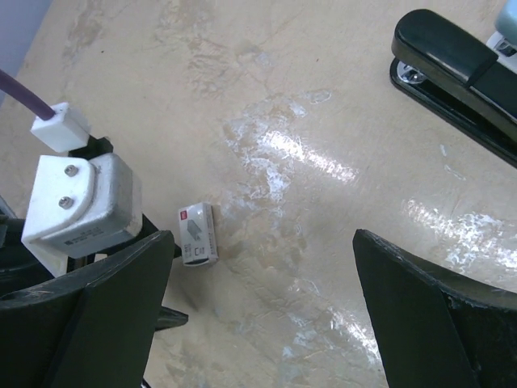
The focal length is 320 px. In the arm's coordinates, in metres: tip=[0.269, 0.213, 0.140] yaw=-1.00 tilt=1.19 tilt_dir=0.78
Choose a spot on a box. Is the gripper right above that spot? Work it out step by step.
Box: pixel (196, 218)
Going straight down, the gripper lands at: (333, 256)
Offset right in the picture ≈ -0.127 m
Offset up in the picture ≈ 0.039 m
Picture right, in the arm's axes = (cos(yaw), sin(yaw)) = (cos(-1.00), sin(-1.00)) = (0.540, -0.841)
Picture up, in the arm's axes = (-sin(yaw), cos(yaw)) = (0.841, 0.540)
Move = offset right * picture right + offset up * picture up = -0.127 * (0.540, -0.841) + 0.039 * (0.841, 0.540) = (-0.036, 0.128) m
New position = tip + move = (0.269, 0.213) + (-0.036, 0.128) = (0.233, 0.341) m
Length of the move = sqrt((-0.036)^2 + 0.128^2) = 0.133 m
Lined up (within 0.02 m)? 0.133 >= 0.02, so no
